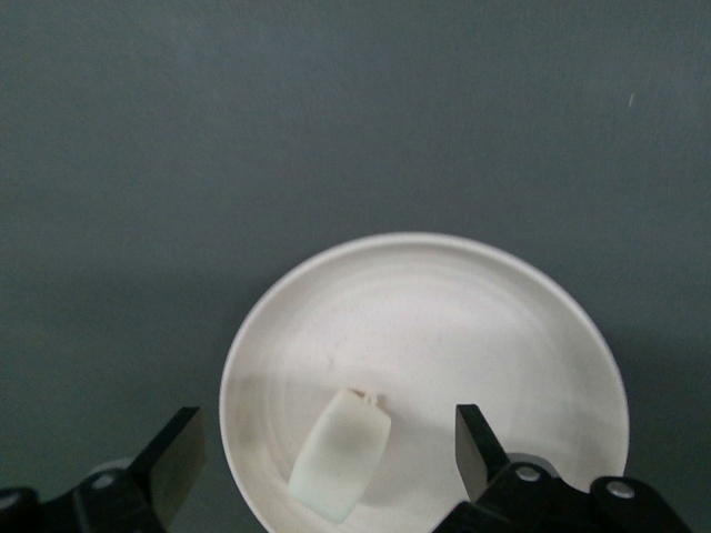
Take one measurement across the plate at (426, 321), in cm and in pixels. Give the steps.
Physical size ≈ 18.6 cm
Edges: (221, 430), (597, 332)
Size in pixels = sqrt((597 - 221)^2 + (430 - 332)^2) = 389 px
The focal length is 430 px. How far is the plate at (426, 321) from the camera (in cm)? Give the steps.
Distance from the camera = focal length * physical size / size in pixels = 430 * 18.6 / 389 = 20.6 cm
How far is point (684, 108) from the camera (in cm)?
18.9
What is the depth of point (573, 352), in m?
0.201
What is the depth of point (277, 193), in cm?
22.3
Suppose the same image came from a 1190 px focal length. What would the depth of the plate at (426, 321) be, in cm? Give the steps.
Distance from the camera = focal length * physical size / size in pixels = 1190 * 18.6 / 389 = 56.9 cm
